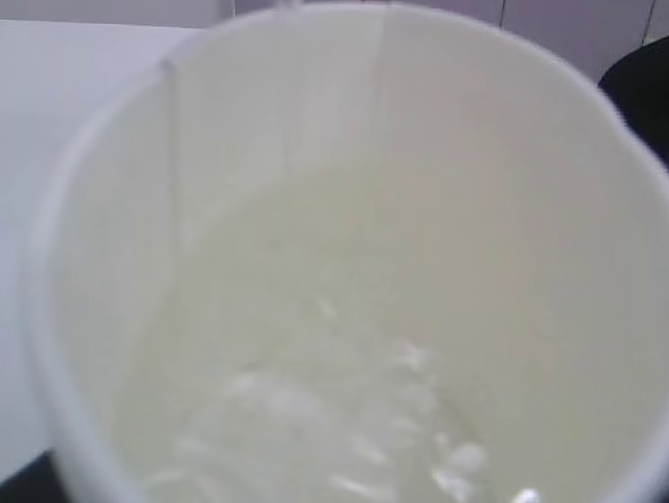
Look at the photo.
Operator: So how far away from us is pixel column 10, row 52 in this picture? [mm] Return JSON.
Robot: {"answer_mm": 462}
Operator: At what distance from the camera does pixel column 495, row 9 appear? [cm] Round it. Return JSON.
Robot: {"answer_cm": 174}
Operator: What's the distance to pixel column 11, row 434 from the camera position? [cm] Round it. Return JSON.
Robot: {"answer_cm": 22}
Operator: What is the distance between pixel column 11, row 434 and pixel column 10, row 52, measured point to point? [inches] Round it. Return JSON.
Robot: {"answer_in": 13}
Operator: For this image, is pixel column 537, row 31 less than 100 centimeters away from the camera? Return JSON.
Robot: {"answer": false}
